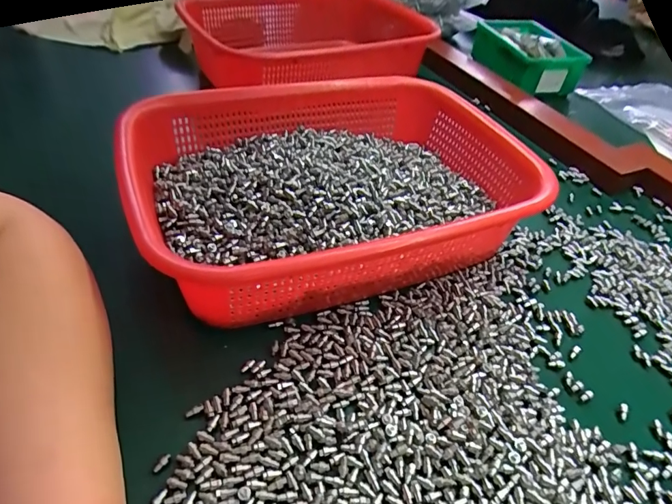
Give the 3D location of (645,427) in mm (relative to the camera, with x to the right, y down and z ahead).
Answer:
(182, 103, 262)

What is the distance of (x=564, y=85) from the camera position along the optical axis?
596 millimetres

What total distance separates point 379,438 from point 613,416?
0.477 ft

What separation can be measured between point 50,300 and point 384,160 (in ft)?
0.87

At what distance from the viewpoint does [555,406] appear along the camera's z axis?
265mm

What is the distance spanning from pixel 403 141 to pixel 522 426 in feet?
0.93

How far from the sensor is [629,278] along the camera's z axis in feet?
1.15

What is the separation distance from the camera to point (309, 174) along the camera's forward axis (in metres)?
0.33

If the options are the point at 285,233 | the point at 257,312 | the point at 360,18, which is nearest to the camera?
the point at 257,312

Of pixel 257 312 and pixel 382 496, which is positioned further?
pixel 257 312

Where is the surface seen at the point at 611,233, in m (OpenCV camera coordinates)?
(0.241, -0.016, 0.391)

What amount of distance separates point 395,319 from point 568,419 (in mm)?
116

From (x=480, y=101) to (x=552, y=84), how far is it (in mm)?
105

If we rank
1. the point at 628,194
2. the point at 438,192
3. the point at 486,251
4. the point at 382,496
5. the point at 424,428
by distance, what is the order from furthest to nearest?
the point at 628,194, the point at 438,192, the point at 486,251, the point at 424,428, the point at 382,496

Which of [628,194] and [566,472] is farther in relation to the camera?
[628,194]

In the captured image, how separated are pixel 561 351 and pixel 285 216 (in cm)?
20.5

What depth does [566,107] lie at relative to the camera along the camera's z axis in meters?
0.61

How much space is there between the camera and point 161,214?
1.014 ft

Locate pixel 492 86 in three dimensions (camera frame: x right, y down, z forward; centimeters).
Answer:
(20.5, -21.6, 58.4)

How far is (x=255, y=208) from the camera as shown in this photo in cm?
31.0

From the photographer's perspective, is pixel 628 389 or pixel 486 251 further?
pixel 486 251

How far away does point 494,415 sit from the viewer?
25.1cm
